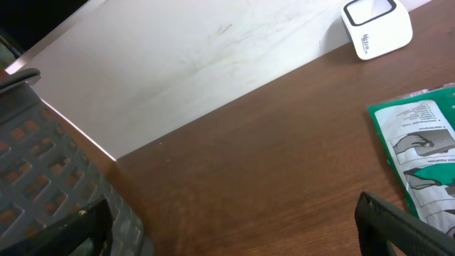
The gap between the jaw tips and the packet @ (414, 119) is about 277 mm.
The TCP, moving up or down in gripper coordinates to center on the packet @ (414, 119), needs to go 35 mm down.
